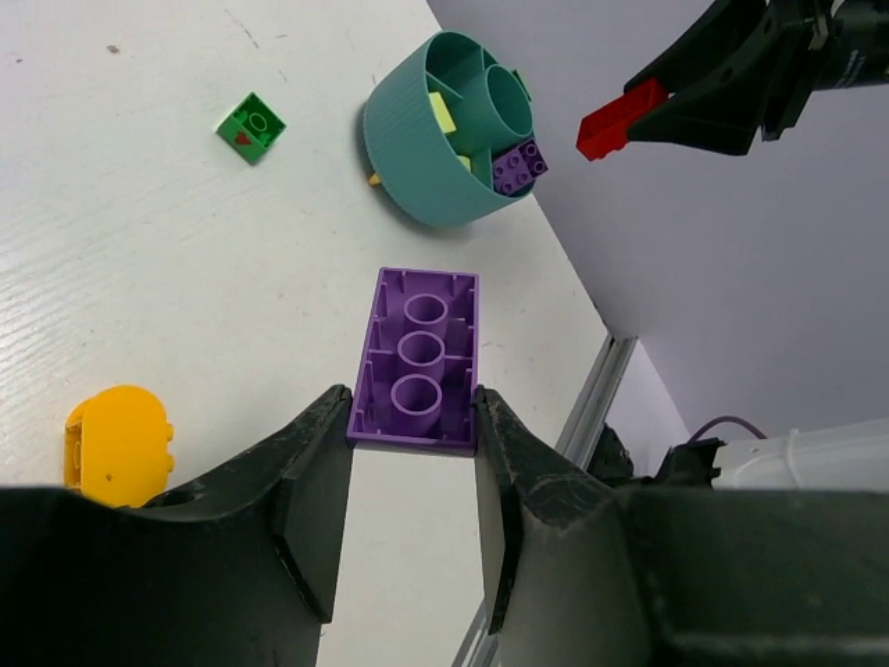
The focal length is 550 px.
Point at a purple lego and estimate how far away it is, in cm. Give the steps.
Pixel: (411, 403)
Endpoints: (363, 356), (477, 365)
Apparent size = √((477 − 363)² + (365 − 356)²) = 114 px
True size ≈ 3.2 cm
Distance from the camera = focal length × true size / apparent size = 550 × 3.2 / 114 = 15.4 cm
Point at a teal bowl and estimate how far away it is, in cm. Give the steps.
Pixel: (418, 167)
Endpoints: (412, 54), (491, 212)
Apparent size = √((491 − 412)² + (212 − 54)²) = 177 px
True size ≈ 13.7 cm
Distance from the camera = focal length × true size / apparent size = 550 × 13.7 / 177 = 42.6 cm
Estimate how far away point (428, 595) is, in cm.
41.5
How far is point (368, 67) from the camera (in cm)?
51.0
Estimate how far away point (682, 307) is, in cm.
73.9
